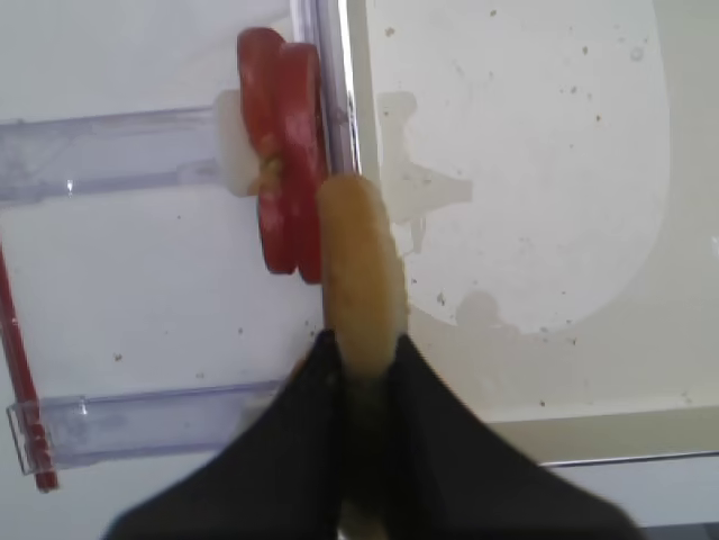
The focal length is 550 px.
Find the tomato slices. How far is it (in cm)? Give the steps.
Location: (281, 214)
Edges: (276, 33), (294, 271)
Size in pixels = √((294 - 276)² + (271 - 33)²) = 239 px
Real size ≈ 8.8 cm
Depth = focal length · real size / size in pixels = 550 · 8.8 / 239 = 20.3 cm
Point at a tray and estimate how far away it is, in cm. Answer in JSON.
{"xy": [538, 370], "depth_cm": 27.5}
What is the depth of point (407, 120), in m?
0.250
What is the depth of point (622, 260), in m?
0.261
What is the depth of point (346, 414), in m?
0.103
